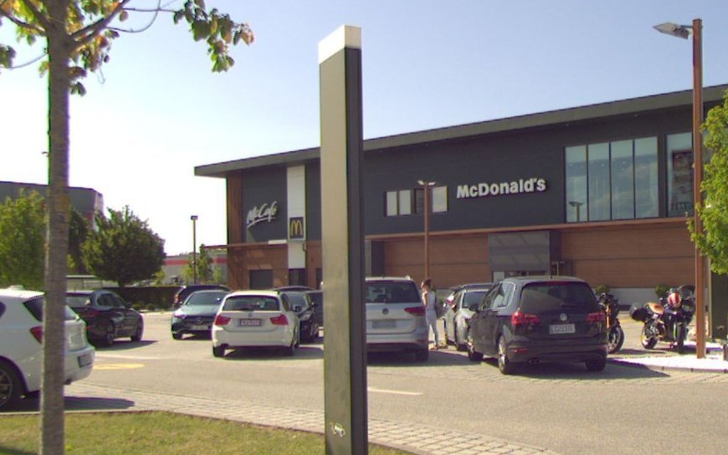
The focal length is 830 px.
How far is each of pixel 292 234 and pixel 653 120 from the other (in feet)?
81.3

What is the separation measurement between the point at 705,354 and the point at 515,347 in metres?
4.23

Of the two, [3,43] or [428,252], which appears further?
[428,252]

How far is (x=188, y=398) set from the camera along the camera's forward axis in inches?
436

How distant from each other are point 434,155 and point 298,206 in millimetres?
11143

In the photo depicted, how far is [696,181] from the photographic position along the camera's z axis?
47.1ft

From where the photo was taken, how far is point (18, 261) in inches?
1286

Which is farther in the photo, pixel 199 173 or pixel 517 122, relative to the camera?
pixel 199 173

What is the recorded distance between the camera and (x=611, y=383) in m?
11.5

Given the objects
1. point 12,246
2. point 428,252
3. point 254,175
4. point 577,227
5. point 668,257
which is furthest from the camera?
point 254,175

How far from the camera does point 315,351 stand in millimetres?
19502

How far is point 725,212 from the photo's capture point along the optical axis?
13.5 meters

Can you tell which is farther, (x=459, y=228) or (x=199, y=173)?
(x=199, y=173)

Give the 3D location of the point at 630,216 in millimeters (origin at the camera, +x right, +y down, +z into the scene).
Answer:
(12527, -502, 37994)

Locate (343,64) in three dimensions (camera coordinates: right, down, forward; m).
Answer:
(-0.12, -1.07, 5.78)

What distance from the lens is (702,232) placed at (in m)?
14.2

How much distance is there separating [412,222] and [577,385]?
117 feet

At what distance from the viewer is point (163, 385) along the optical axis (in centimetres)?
1252

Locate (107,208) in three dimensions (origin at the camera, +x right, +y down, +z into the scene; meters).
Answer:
(-17.05, -1.18, 57.90)

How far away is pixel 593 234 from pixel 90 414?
3290 cm

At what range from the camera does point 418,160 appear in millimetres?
46878

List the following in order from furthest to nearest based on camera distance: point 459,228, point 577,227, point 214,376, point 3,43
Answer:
point 459,228
point 577,227
point 214,376
point 3,43

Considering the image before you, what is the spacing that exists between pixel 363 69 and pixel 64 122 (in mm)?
2335
